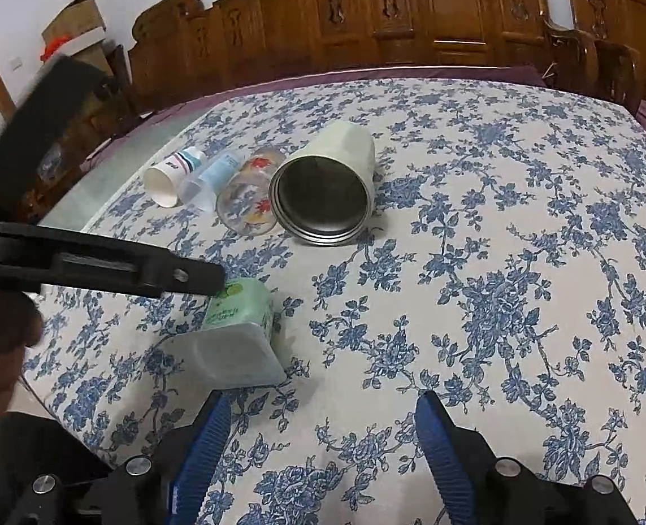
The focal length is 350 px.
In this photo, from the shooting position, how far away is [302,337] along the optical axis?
10.15 inches

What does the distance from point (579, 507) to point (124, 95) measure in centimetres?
231.6

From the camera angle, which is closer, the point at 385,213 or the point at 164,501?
the point at 164,501

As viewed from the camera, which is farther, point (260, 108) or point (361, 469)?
point (260, 108)

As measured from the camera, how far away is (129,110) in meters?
1.732

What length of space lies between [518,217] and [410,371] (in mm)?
192

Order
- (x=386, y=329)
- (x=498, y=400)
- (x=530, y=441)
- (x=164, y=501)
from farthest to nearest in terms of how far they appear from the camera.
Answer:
(x=386, y=329)
(x=498, y=400)
(x=530, y=441)
(x=164, y=501)

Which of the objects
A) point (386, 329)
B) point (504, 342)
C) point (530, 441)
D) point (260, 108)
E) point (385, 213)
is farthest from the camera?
point (260, 108)

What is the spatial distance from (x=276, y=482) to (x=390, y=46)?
4.648ft

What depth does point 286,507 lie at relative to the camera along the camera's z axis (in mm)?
169

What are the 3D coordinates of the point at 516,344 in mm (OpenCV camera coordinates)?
(135, 53, 210)

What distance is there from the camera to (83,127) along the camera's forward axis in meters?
1.508

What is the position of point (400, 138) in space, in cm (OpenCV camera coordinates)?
(10.5, -17.3, 45.3)

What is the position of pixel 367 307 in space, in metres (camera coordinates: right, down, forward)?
(0.034, 0.034, 0.263)

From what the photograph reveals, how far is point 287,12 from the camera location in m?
1.222

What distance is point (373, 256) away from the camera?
300 mm

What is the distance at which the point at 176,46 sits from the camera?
4.872 ft

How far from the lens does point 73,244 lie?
10.3cm

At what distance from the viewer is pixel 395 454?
17.9 centimetres

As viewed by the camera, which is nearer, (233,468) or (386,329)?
(233,468)

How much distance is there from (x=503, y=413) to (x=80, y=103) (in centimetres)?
27.6

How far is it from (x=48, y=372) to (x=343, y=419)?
1.149 ft

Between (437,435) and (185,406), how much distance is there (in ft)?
0.686
